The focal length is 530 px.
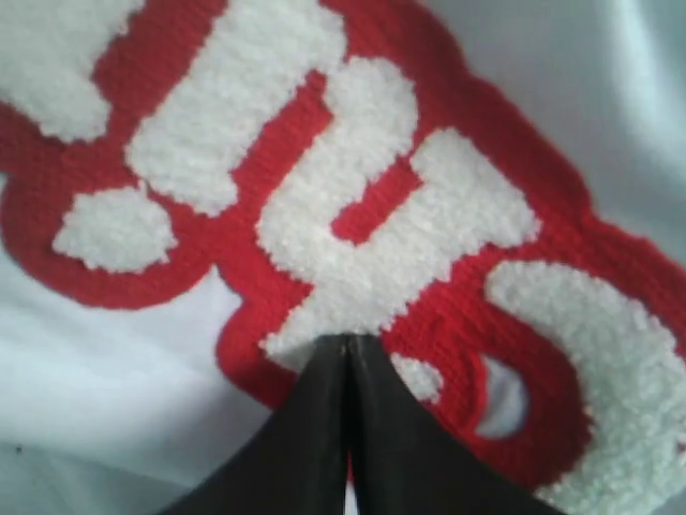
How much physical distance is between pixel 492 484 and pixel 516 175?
0.189ft

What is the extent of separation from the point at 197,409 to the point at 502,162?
8.1cm

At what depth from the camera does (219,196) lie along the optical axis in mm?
101

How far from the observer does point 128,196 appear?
101 millimetres

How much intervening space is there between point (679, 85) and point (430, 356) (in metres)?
0.068

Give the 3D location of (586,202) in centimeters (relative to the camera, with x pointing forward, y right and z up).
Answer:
(10.2, 4.7, 0.6)

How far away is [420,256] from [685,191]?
0.161 ft

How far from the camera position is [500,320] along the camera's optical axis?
11.0cm

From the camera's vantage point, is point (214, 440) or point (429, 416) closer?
point (429, 416)

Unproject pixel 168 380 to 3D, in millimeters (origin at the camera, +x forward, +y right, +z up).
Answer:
(113, -37, -31)

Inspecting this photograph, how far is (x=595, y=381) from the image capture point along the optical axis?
110 millimetres

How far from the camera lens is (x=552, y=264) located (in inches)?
4.16

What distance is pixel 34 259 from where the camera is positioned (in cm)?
10.4

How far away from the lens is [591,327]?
107 mm

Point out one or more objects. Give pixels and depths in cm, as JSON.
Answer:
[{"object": "red-edged lettering", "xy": [354, 215], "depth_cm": 10.4}]

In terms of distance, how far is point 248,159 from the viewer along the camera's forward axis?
0.326ft
